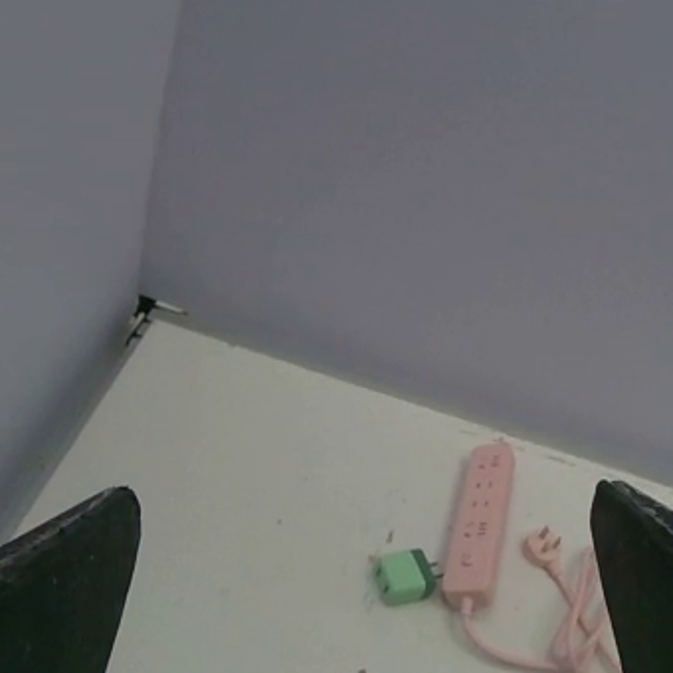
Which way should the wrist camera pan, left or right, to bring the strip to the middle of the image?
right
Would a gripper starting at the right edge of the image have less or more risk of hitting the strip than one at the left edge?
more
